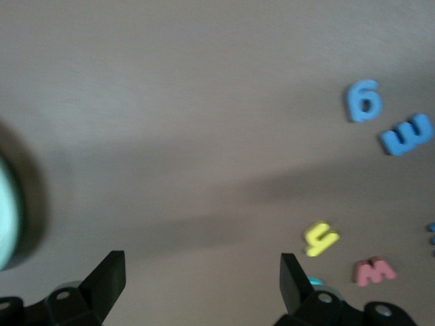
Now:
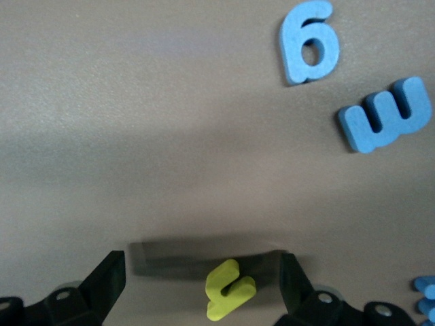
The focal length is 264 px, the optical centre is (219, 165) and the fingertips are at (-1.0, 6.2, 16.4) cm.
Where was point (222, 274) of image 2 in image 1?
[317, 228]
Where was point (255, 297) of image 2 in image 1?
[340, 240]
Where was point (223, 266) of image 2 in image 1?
[316, 224]
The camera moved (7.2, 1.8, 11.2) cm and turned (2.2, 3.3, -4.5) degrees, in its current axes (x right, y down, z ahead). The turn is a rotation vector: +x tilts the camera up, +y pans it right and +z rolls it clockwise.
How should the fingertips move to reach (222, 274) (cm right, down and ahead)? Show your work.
Same point in image 1: (317, 228)
Lens distortion: small
Without the rotation = (317, 228) rotated by (-2.2, -3.3, 4.5) degrees = (295, 244)
Parallax in x = 295 - 222 = 73 px
Pixels from centre = 295 - 219 = 76 px
Depth = (focal length * move right - pixels from centre * move ahead) / parallax = (264 * 7.2 - 76 * 11.2) / 73 = (1900.8 - 851.2) / 73 = 1049.6 / 73 = 14.4 cm
Right of the camera = (x - centre x) * depth / focal length = (222 - 219) * 14.4 / 264 = 0.2 cm
Down from the camera = (y - centre y) * depth / focal length = (274 - 165) * 14.4 / 264 = 5.9 cm
Offset = (right, down, depth) - fingertips = (0.2, 5.9, 14.4) - (-1.0, 6.2, 16.4) = (1.2, -0.3, -2.0) cm
Between the fingers? yes
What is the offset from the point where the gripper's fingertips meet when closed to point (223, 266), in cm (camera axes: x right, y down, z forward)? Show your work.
Same point in image 1: (316, 224)
Lens distortion: small
Without the rotation = (316, 224) rotated by (-2.2, -3.3, 4.5) degrees = (295, 240)
Parallax in x = 295 - 223 = 72 px
Pixels from centre = 295 - 219 = 76 px
Depth = (focal length * move right - pixels from centre * move ahead) / parallax = (264 * 7.2 - 76 * 11.2) / 72 = (1900.8 - 851.2) / 72 = 1049.6 / 72 = 14.6 cm
Right of the camera = (x - centre x) * depth / focal length = (223 - 219) * 14.6 / 264 = 0.2 cm
Down from the camera = (y - centre y) * depth / focal length = (266 - 165) * 14.6 / 264 = 5.6 cm
Offset = (right, down, depth) - fingertips = (0.2, 5.6, 14.6) - (-1.0, 6.2, 16.4) = (1.2, -0.6, -1.8) cm
Between the fingers? yes
